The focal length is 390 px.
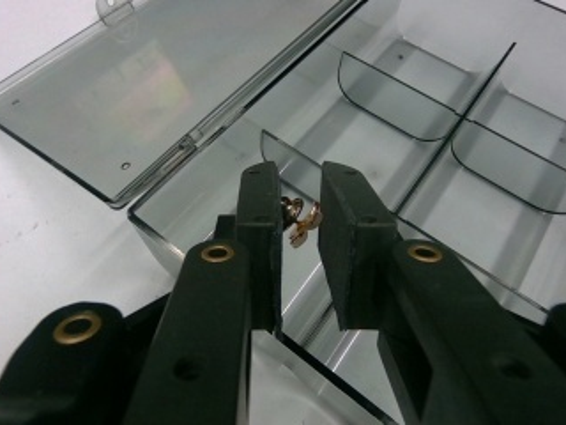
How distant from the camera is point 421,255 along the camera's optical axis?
7.7 centimetres

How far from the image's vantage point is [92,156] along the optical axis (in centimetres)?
17.2

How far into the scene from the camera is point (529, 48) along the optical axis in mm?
184

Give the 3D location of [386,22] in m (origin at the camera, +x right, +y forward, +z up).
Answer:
(0.056, 0.209, 0.103)

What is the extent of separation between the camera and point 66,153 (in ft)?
0.56

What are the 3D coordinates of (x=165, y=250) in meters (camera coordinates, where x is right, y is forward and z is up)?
(-0.035, 0.114, -0.011)

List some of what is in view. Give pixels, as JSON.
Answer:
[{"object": "clear divided box", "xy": [515, 107]}]

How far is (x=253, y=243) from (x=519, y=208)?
14.2cm

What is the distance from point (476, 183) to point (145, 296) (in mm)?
151

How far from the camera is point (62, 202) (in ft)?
0.53

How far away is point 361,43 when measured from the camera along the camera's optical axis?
0.20 meters

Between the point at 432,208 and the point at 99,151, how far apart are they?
0.15 metres

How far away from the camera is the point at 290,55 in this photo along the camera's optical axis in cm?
15.0

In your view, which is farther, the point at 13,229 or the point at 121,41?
the point at 121,41

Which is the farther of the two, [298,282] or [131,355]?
[298,282]

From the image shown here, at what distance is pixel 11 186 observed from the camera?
0.16 metres
